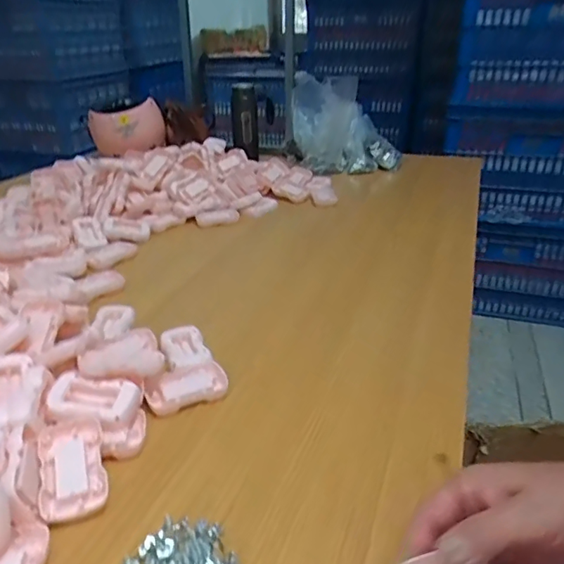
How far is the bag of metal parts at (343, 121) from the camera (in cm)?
140.5
